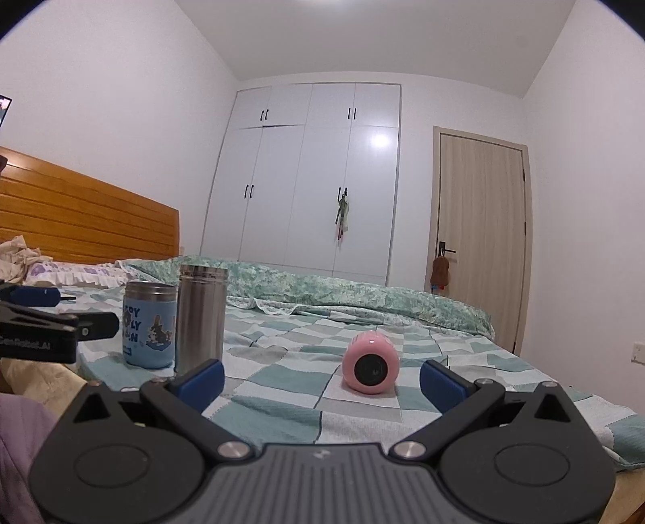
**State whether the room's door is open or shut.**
It is shut.

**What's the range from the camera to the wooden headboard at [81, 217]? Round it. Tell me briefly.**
Around 126 cm.

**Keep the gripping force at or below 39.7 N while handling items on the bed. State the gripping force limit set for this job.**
The gripping force limit is 39.7 N.

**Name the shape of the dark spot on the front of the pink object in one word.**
Circle

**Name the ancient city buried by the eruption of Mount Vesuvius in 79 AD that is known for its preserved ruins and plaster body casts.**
The city was Pompeii.

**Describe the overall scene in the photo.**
A bedroom with white walls is seen from low over a bed with checkered bedding, with black gripper parts in the foreground. Two cylindrical containers and a pink object rest on the bed. Behind it are a built-in white wardrobe and a wooden door.

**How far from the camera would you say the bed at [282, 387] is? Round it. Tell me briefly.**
Its depth is about 38 cm.

